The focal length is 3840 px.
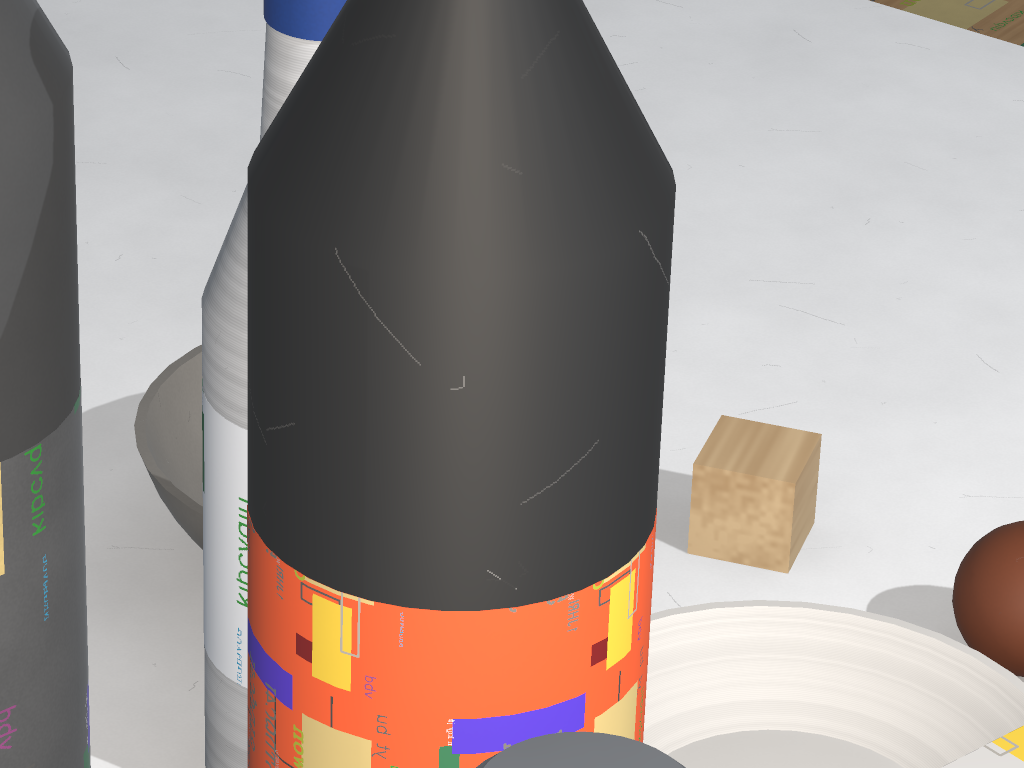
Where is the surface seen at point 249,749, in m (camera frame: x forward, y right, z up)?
(0.847, -0.058, -0.081)

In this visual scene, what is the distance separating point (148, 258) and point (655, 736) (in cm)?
31.7

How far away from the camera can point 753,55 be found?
1409 mm

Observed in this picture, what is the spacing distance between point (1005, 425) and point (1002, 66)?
0.27 metres

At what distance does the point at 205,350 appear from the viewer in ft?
3.07

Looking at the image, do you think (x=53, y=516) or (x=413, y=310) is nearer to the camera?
(x=413, y=310)

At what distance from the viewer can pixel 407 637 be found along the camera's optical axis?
2.599 ft

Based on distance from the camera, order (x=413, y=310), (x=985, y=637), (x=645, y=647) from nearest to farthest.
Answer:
(x=413, y=310) → (x=645, y=647) → (x=985, y=637)

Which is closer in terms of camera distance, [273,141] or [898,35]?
[273,141]

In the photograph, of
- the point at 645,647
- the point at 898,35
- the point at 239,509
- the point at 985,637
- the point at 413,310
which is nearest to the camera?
the point at 413,310

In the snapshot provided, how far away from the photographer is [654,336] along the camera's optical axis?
78.7cm

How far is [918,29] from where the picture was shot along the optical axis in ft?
4.71

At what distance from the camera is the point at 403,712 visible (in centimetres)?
80.1

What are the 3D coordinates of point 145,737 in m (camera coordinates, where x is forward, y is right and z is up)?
(1.016, -0.097, -0.093)

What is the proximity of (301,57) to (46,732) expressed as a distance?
0.546 ft

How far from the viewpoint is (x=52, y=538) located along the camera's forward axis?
0.86 meters

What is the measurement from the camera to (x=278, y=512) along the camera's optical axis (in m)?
0.80

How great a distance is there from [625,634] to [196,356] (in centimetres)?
31.7

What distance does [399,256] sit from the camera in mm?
751

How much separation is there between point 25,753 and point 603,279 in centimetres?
20.1

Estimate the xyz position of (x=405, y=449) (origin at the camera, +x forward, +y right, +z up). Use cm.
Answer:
(77.1, -2.1, -1.3)

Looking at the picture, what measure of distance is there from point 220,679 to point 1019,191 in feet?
1.47
